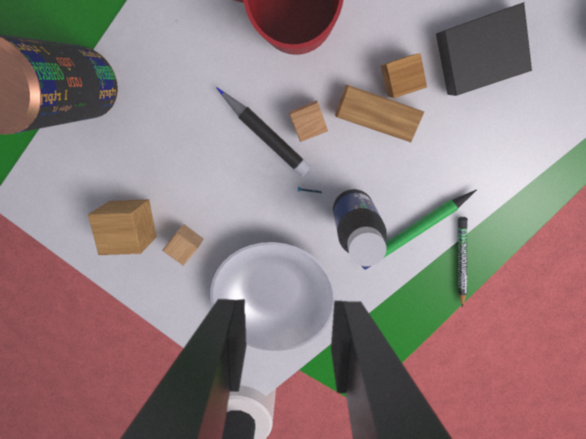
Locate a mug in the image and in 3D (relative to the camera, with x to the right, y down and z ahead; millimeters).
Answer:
[294,22], at (1, -177, 340)

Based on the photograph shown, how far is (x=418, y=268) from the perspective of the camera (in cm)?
42.6

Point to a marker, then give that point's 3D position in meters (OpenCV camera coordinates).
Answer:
[267, 135], at (-0.025, -0.081, 0.365)

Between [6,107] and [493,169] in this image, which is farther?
[493,169]

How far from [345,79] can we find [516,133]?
17.6 cm

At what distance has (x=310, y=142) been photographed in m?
0.381

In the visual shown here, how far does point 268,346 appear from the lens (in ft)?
1.437

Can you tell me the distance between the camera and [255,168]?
0.392 meters

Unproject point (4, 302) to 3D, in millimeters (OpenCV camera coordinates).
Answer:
(-1122, 321, 1473)

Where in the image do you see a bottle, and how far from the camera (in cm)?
[360,228], 31.4 cm

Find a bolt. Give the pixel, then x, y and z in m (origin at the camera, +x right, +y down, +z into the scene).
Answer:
(308, 190), at (0.017, -0.030, 0.395)

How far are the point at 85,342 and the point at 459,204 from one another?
1.608 meters

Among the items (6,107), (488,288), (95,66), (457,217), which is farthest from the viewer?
(488,288)

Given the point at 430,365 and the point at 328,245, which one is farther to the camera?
the point at 430,365

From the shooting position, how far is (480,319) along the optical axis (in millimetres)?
1425

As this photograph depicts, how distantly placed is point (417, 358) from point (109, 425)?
1372 mm

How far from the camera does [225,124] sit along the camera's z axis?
37.7 centimetres

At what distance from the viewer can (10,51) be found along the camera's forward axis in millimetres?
247

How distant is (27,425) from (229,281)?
1.905 m

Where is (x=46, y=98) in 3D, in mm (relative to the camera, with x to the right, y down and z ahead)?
(-173, -85, 267)

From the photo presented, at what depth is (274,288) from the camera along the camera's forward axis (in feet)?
1.433

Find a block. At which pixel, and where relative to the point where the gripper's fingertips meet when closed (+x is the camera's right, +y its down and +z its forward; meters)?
[308, 121], offset (0.016, -0.120, 0.237)

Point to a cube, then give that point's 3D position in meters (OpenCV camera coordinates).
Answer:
(404, 76), at (0.096, -0.125, 0.329)
